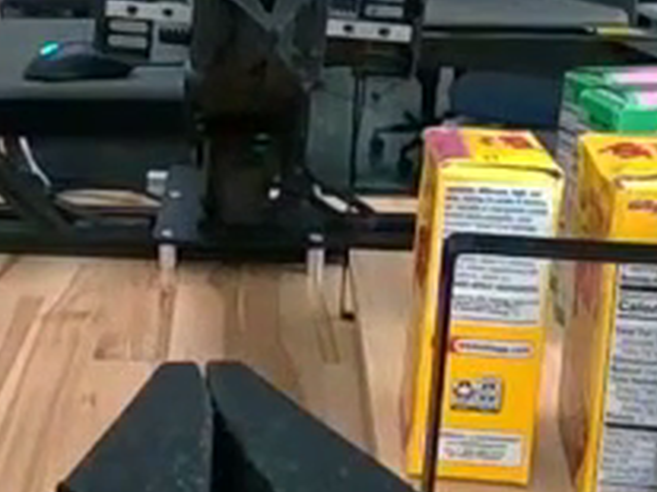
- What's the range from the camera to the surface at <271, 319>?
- Around 665mm
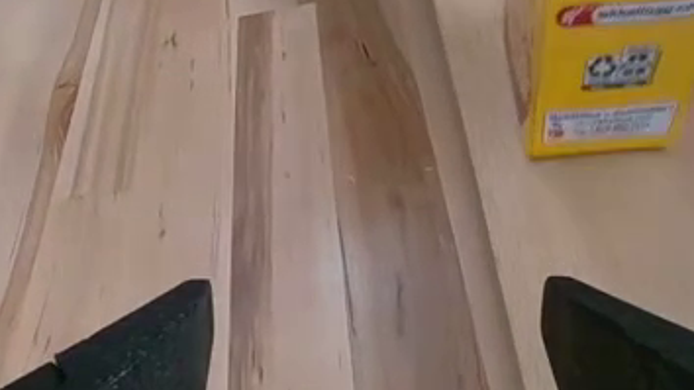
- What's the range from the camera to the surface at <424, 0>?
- Around 338mm
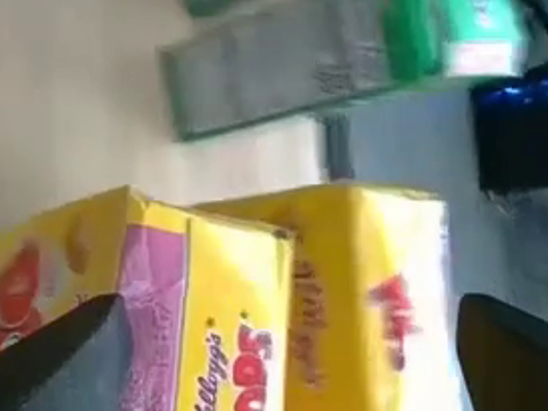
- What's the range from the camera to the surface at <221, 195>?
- Around 283mm
